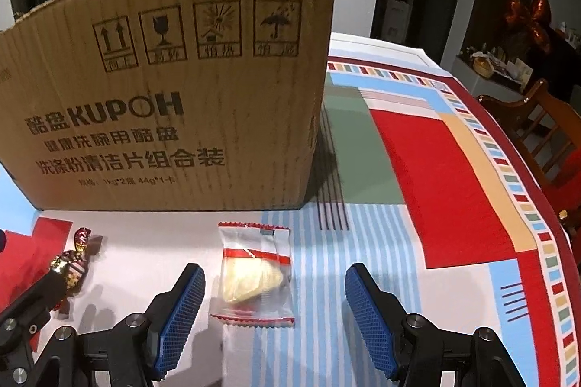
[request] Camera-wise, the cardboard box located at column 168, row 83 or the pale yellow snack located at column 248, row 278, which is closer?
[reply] The cardboard box.
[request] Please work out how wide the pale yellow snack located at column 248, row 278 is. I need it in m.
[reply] 0.021 meters.
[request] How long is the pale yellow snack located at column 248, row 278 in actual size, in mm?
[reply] 32 millimeters.
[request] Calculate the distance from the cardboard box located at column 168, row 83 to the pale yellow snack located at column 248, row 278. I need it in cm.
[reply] 10.2 centimeters.
